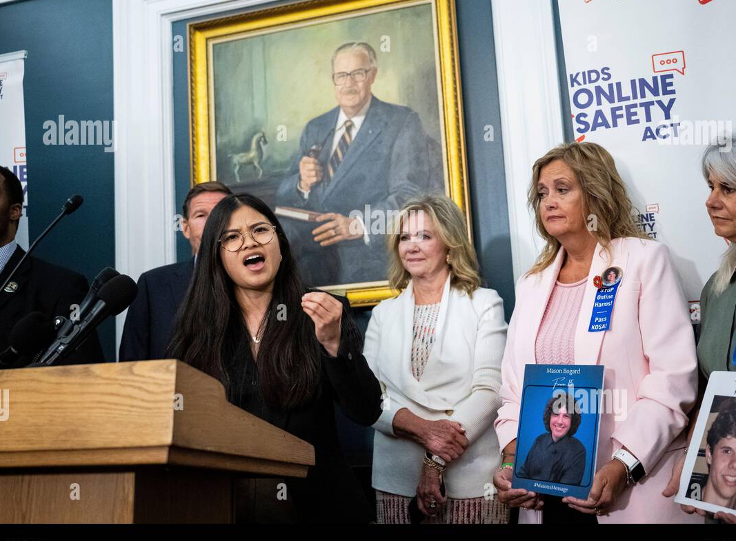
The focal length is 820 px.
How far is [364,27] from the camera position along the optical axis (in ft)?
14.3

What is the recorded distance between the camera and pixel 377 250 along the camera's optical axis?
4.14m

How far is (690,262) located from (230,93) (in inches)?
101

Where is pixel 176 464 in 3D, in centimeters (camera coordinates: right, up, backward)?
(-36, -37, -157)

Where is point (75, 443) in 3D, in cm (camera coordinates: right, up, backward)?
(-55, -32, -156)

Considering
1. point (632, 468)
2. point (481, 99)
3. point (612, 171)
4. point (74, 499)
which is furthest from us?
point (481, 99)

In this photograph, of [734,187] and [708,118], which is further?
[708,118]

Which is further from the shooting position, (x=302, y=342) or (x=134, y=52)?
(x=134, y=52)

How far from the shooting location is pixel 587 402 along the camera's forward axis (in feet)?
8.73

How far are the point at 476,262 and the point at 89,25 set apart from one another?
9.41 feet

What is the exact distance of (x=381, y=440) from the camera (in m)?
3.46

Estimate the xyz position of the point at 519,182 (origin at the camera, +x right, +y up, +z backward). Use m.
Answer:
(0.74, 0.43, -3.98)

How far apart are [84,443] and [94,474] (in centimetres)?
11

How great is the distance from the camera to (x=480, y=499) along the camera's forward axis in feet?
10.7

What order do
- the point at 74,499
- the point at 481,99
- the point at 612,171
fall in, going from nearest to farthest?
the point at 74,499, the point at 612,171, the point at 481,99

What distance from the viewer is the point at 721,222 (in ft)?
9.39

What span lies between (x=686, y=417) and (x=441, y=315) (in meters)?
1.11

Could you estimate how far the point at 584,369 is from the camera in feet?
8.85

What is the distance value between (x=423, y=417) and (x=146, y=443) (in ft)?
6.54

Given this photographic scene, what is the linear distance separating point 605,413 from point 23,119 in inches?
152

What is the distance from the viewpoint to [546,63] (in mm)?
4014

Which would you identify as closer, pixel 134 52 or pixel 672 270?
pixel 672 270

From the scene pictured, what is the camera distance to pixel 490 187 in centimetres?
407
